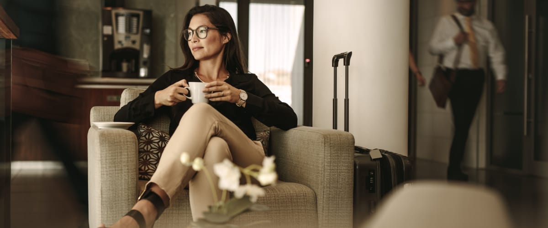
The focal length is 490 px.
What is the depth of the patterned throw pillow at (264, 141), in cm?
211.1
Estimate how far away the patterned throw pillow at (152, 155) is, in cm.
193.5
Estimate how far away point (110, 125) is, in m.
1.732
